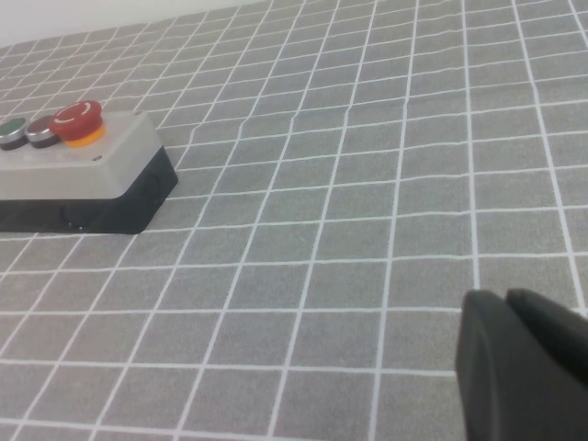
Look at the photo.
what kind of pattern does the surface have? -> it has a grid of pale lines over a grey background.
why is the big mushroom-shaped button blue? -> it's not blue, the mushroom-shaped button is red.
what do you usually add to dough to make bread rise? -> yeast
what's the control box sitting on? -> the grey surface with lines
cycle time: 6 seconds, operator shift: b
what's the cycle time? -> 6 seconds
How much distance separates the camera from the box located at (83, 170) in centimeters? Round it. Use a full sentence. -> In this image, the depth of the box located at (83, 170) is roughly 38 cm.
